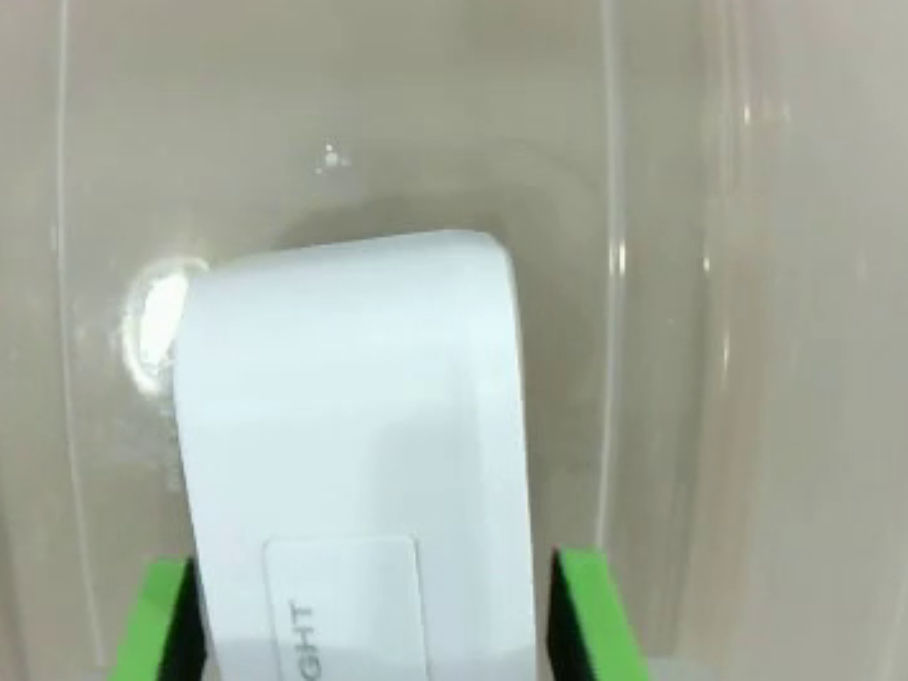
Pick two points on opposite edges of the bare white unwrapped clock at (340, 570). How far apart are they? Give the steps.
Physical size ~ 4.5 cm
Opposite edges: (202, 578), (530, 560)
Size in the image = sqrt((530 - 202)**2 + (578 - 560)**2) = 328 px
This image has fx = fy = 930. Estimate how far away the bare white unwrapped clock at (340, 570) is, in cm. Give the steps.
Depth = focal length * physical size / size in the image = 930 * 4.5 / 328 = 12.8 cm
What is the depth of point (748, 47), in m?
0.172
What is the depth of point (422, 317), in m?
0.118
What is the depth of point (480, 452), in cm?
11.9
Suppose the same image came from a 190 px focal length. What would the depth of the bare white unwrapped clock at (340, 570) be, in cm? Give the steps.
Depth = focal length * physical size / size in the image = 190 * 4.5 / 328 = 2.6 cm
